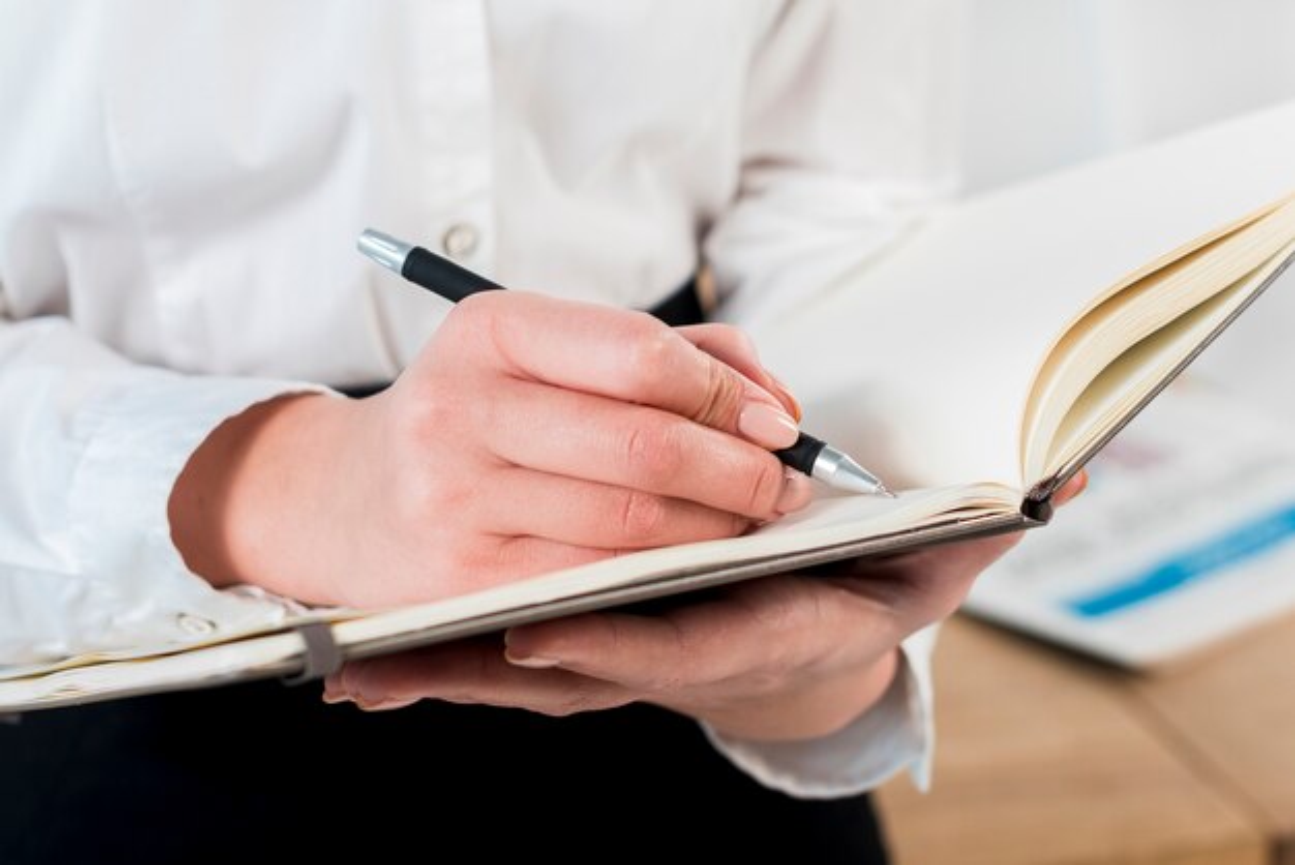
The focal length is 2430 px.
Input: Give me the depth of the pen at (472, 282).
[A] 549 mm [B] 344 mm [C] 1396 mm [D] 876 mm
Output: A
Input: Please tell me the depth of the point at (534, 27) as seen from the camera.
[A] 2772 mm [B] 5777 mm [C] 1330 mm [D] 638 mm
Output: D
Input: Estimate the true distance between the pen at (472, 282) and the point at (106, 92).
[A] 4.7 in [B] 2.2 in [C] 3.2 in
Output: A
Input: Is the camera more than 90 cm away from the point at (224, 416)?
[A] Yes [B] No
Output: B
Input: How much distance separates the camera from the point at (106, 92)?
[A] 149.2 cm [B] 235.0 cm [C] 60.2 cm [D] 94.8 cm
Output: C
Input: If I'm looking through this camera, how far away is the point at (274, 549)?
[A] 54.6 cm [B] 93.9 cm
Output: A
